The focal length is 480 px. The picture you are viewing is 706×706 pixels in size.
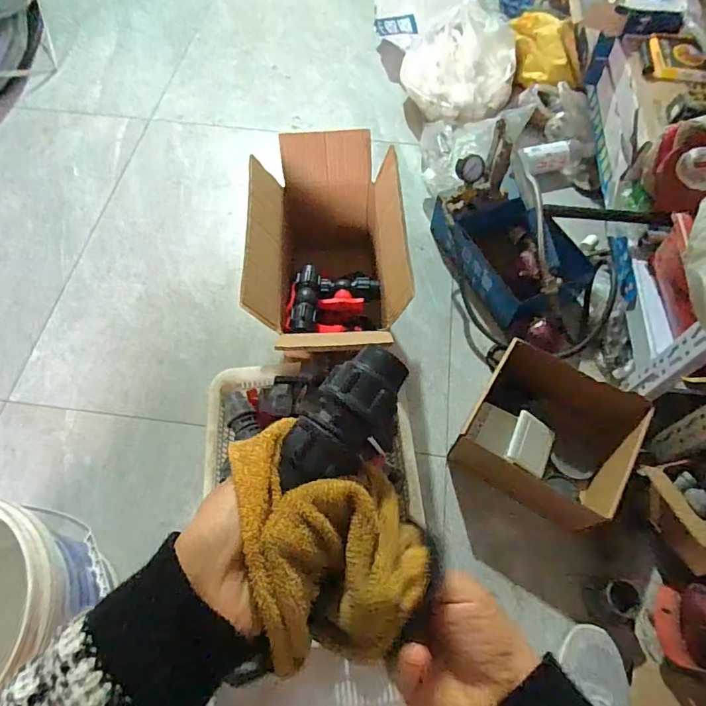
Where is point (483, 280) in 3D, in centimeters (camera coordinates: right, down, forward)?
(26.4, -14.6, 96.6)

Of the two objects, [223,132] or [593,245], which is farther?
[223,132]

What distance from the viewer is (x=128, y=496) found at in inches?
32.78

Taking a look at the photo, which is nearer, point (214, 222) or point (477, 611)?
point (477, 611)

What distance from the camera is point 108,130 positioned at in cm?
128.6

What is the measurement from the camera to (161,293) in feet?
3.262

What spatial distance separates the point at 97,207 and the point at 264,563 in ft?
3.757

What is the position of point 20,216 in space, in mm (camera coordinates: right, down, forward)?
(-785, -323, 1130)

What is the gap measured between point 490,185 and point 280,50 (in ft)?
3.006

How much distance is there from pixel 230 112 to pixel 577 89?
894 mm

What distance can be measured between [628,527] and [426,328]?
0.481m

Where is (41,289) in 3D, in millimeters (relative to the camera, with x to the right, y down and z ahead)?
(-664, -135, 1021)

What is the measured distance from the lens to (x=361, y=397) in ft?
0.961

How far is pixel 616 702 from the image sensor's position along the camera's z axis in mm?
640

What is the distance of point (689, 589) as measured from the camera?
70.6cm

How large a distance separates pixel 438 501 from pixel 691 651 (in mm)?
400

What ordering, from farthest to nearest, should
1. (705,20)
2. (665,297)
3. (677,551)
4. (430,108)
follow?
(430,108) > (705,20) > (665,297) > (677,551)

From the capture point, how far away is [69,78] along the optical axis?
4.622 ft

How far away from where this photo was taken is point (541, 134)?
1.210 metres

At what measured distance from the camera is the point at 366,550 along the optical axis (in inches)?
10.34

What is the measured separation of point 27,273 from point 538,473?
111.2 cm

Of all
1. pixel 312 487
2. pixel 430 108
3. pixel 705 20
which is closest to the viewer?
pixel 312 487

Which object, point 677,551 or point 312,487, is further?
point 677,551
